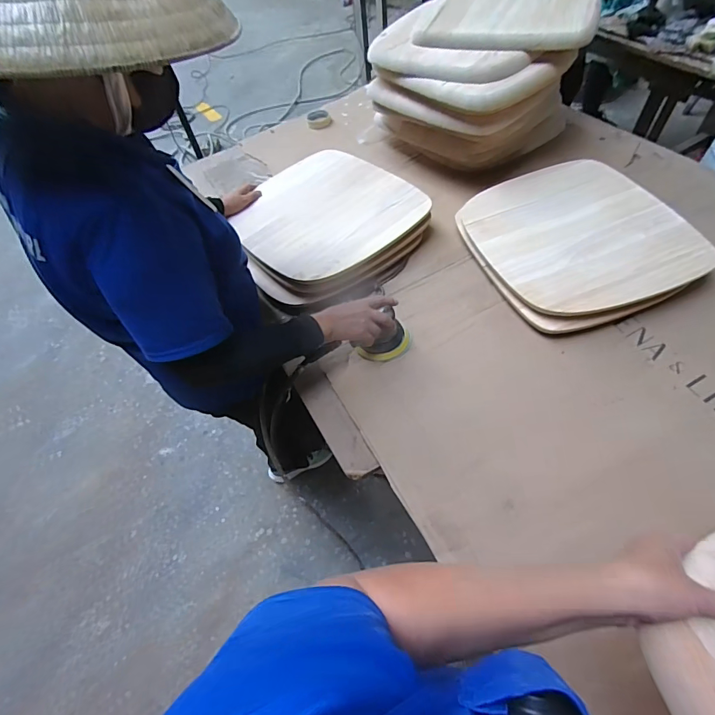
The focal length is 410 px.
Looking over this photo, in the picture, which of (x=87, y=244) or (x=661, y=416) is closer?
(x=87, y=244)

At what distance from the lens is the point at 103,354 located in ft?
6.42

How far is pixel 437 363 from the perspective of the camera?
78.7cm

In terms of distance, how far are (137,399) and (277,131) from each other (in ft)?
4.05

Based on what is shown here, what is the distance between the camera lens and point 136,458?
1649mm

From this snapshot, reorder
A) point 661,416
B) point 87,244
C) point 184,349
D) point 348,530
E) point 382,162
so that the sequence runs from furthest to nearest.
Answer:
point 348,530 → point 382,162 → point 661,416 → point 184,349 → point 87,244

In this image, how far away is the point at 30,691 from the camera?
1.30 metres

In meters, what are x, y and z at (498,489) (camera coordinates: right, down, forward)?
(0.228, 0.212, 0.658)

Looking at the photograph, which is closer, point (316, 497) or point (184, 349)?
point (184, 349)

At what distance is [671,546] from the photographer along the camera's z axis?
36.5cm

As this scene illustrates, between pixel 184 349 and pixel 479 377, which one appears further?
pixel 479 377

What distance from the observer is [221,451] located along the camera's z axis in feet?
5.31

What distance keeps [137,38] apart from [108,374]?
5.876 ft

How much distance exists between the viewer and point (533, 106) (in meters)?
1.01

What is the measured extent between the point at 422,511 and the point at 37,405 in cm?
198.0

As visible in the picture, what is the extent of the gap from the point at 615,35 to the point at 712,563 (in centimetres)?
181.0

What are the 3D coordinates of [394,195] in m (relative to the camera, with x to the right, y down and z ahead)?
(0.092, -0.397, 1.001)

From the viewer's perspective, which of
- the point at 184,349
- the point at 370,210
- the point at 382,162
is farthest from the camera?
the point at 382,162

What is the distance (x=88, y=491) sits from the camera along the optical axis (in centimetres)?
161.6

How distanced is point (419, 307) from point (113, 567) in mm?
1424

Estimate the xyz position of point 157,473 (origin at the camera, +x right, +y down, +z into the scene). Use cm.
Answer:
(-78.7, 45.6, 160.8)

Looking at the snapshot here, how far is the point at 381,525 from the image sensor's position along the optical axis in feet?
4.56

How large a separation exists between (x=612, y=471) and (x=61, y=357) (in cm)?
228.9
